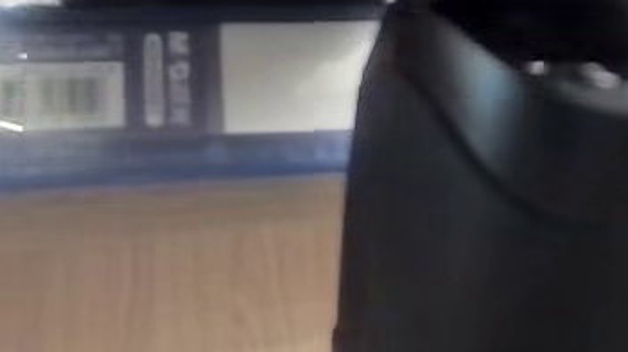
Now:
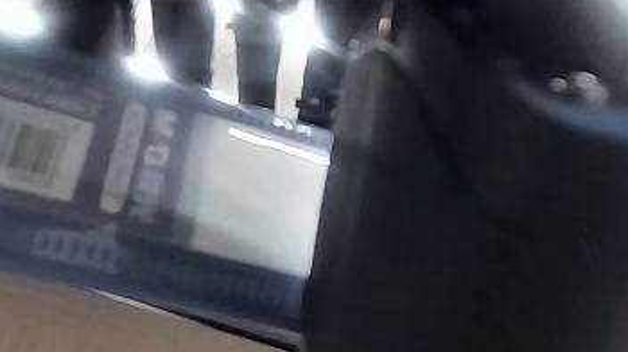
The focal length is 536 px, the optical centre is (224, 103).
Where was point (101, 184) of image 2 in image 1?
moved
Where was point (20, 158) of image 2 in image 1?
moved
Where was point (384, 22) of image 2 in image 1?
moved
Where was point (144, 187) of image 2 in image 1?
moved
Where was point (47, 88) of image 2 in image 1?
moved
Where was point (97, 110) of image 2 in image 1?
moved
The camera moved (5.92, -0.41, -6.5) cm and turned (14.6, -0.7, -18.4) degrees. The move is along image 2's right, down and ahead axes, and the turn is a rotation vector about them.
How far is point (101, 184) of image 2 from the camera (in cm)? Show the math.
Same point in image 1: it moved, so can't triangulate
Estimated depth ≈ 8.4 cm
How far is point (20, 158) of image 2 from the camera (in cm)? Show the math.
Same point in image 1: it moved, so can't triangulate
Estimated depth ≈ 8.1 cm
